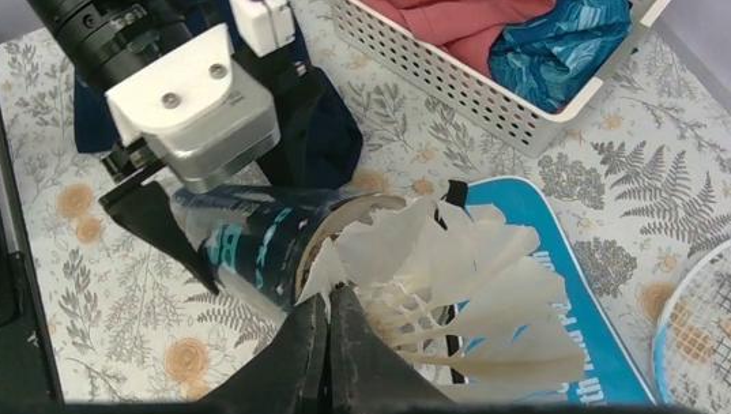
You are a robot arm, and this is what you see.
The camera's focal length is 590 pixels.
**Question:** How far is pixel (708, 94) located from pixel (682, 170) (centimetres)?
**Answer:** 10.0 centimetres

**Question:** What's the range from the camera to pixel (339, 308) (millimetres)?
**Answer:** 122 millimetres

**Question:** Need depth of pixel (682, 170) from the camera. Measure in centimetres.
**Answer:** 58.9 centimetres

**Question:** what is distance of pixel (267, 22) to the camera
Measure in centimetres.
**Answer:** 20.0 centimetres

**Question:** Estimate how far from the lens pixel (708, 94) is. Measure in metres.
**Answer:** 0.627 metres

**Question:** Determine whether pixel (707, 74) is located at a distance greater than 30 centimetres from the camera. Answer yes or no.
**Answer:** Yes

